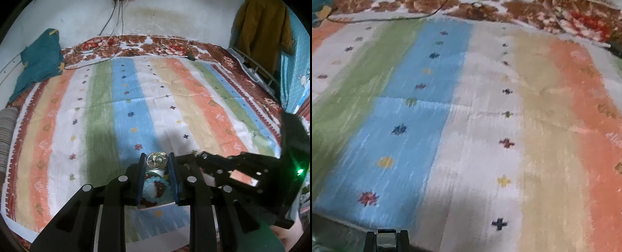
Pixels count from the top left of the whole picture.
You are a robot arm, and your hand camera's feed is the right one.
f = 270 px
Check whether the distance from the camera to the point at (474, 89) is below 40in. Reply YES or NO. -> YES
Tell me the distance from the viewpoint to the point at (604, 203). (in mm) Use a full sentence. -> From the lens, the point at (604, 203) is about 298mm away.
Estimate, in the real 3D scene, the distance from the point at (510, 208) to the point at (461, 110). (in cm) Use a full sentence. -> The straight-line distance between the point at (510, 208) and the point at (461, 110) is 16.5cm.
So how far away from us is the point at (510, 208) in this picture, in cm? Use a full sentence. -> The estimated depth of the point at (510, 208) from the camera is 27.6cm.
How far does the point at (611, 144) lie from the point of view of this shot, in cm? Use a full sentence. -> The depth of the point at (611, 144) is 37.9cm.
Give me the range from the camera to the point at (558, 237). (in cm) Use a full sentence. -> Measured from the camera, the point at (558, 237) is 25.6cm away.
